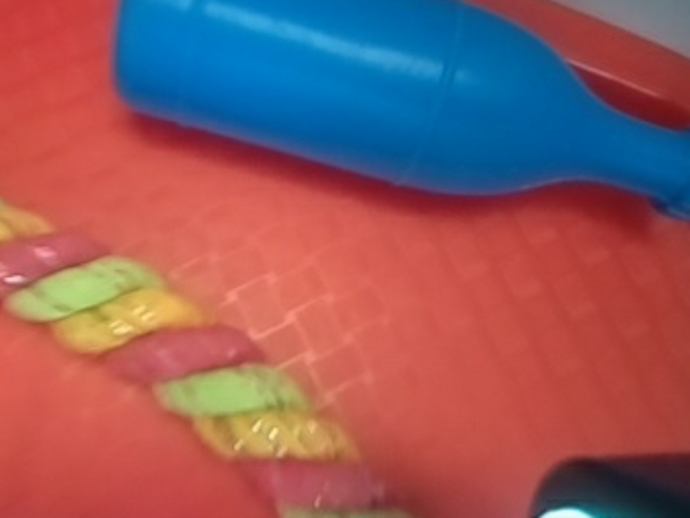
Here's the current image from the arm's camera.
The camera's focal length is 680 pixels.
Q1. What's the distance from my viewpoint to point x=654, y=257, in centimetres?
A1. 14.4 cm.

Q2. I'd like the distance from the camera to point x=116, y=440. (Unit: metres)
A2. 0.116 m.

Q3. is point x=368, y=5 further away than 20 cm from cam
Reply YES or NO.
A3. NO.

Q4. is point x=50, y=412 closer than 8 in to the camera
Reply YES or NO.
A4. YES.

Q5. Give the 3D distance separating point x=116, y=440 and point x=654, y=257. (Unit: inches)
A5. 4.4 in.

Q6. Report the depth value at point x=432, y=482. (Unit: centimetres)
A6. 12.5 cm.

